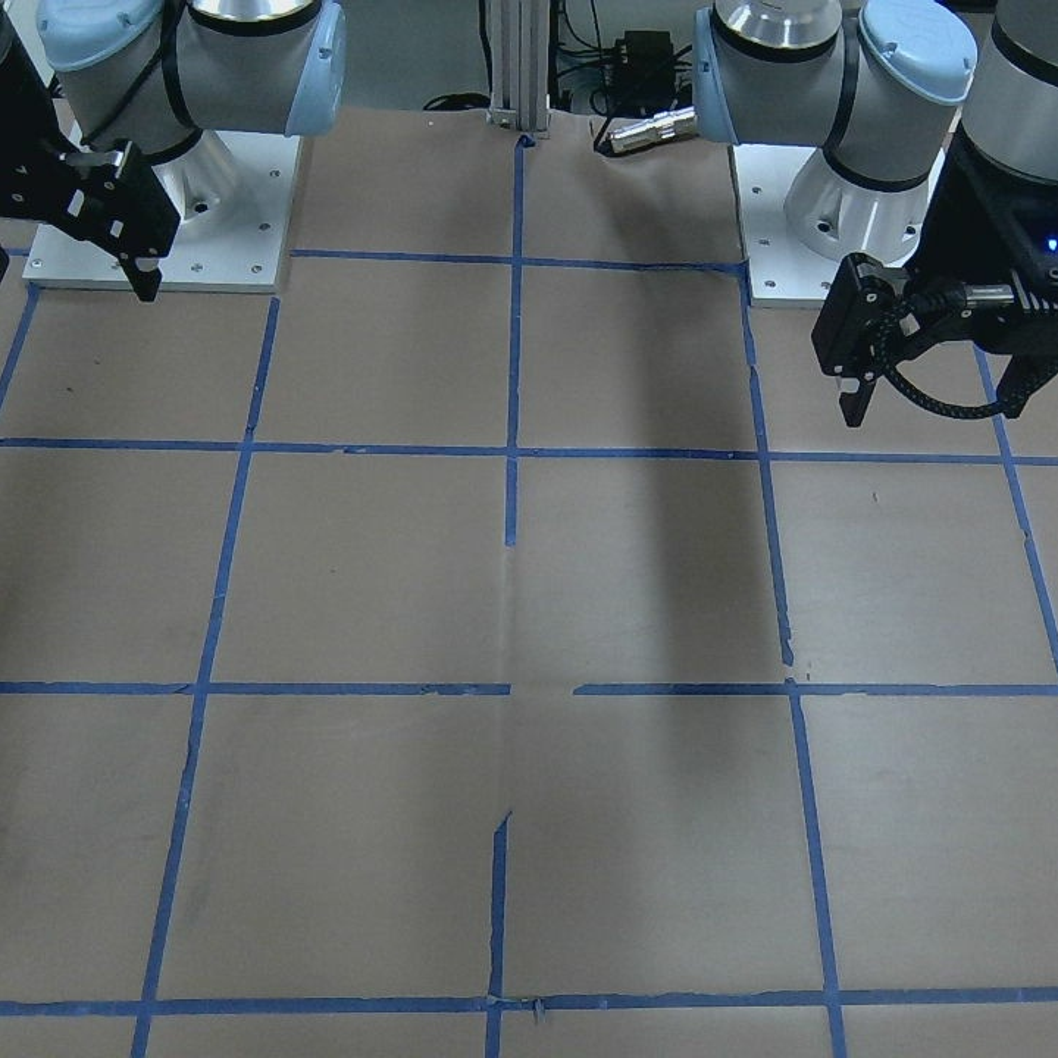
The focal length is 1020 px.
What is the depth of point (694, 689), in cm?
86.3
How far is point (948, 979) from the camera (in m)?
0.754
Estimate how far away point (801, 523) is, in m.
0.945
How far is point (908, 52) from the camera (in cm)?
91.6
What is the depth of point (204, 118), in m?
0.947
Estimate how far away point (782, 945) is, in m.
0.764
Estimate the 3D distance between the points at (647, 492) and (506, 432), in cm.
14.9
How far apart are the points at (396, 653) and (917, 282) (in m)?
0.538
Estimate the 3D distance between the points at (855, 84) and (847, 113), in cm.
2.6
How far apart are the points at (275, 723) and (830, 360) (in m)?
0.544
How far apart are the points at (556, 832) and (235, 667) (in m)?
0.301
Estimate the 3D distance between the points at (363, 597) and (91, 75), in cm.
52.3
